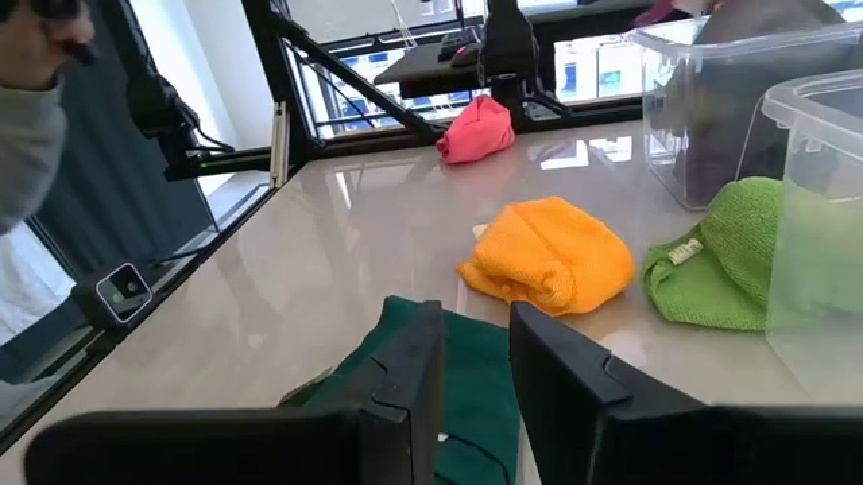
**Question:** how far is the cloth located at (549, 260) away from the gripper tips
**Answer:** 8.5 inches

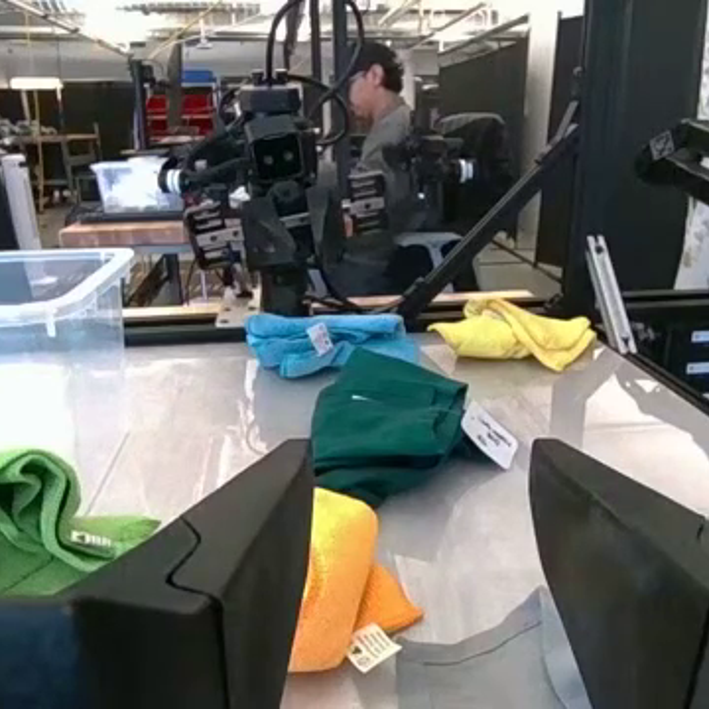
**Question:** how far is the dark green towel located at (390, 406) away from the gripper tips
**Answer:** 15.0 inches

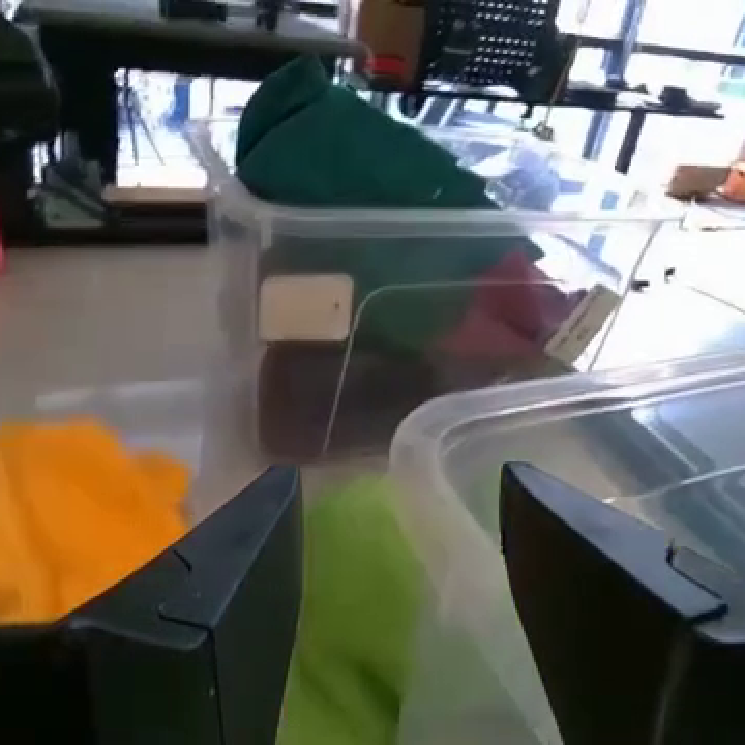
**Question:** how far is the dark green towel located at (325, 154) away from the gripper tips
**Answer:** 11.0 inches

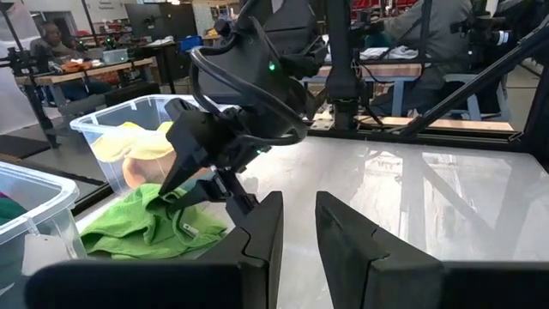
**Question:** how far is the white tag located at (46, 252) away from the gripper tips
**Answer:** 10.7 inches

